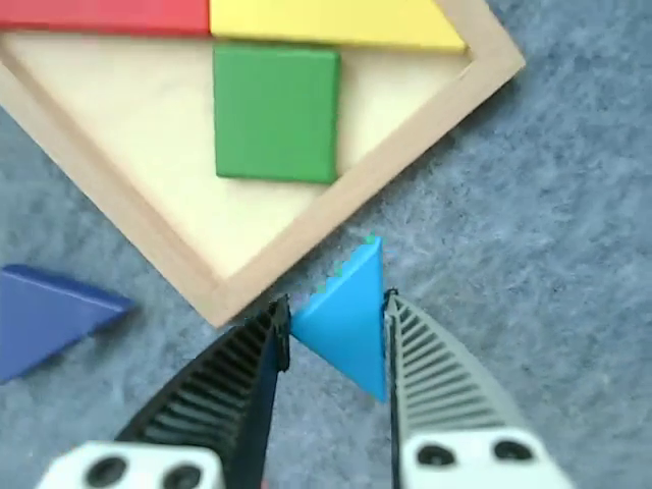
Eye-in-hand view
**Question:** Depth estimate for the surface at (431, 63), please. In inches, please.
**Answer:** ~5.1 inches

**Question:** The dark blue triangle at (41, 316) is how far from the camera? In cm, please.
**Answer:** ~16.0 centimetres

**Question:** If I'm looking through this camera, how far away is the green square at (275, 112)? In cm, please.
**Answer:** ~13.2 centimetres

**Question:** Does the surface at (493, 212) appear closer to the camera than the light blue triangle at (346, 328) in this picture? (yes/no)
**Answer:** No

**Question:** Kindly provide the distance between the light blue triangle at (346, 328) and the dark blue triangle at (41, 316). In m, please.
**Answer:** ~0.112 metres

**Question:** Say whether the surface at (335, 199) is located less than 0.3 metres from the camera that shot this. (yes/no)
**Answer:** Yes

